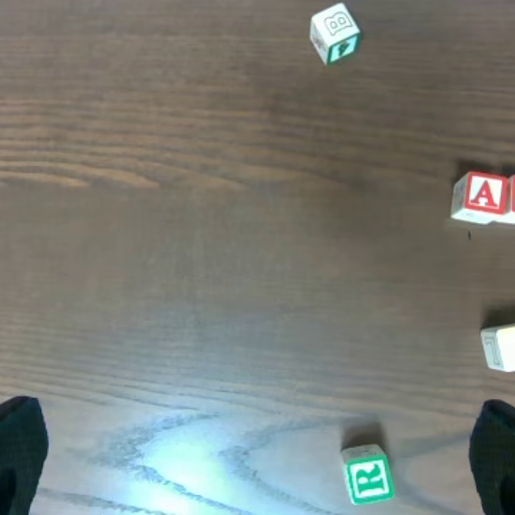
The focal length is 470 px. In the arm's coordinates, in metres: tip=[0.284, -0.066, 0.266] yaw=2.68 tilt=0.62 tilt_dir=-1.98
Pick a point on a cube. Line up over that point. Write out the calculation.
Cube: at (369, 479)
Spot straight below the gripper: (266, 358)
Offset right in the picture: about 0.071 m
Offset up in the picture: about -0.080 m
Picture right, in the arm's axes = (cos(yaw), sin(yaw)) = (cos(2.68), sin(2.68)) = (-0.895, 0.445)
Picture up, in the arm's axes = (-sin(yaw), cos(yaw)) = (-0.445, -0.895)
Move = offset right * picture right + offset up * picture up = 0.071 * (-0.895, 0.445) + (-0.080) * (-0.445, -0.895) = (-0.028, 0.103) m
New position = tip + move = (0.284, -0.066) + (-0.028, 0.103) = (0.256, 0.037) m
Length of the move = sqrt((-0.028)^2 + 0.103^2) = 0.107 m
Already lined up (within 0.02 m)? 0.107 >= 0.02, so no
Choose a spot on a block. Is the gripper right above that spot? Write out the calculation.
Block: at (512, 342)
Spot straight below the gripper: (266, 358)
Offset right in the picture: about 0.175 m
Offset up in the picture: about 0.014 m
Picture right, in the arm's axes = (cos(yaw), sin(yaw)) = (cos(2.68), sin(2.68)) = (-0.895, 0.445)
Picture up, in the arm's axes = (-sin(yaw), cos(yaw)) = (-0.445, -0.895)
Move = offset right * picture right + offset up * picture up = 0.175 * (-0.895, 0.445) + 0.014 * (-0.445, -0.895) = (-0.163, 0.065) m
New position = tip + move = (0.284, -0.066) + (-0.163, 0.065) = (0.121, -0.001) m
Length of the move = sqrt((-0.163)^2 + 0.065^2) = 0.175 m
Lined up (within 0.02 m)? 0.175 >= 0.02, so no
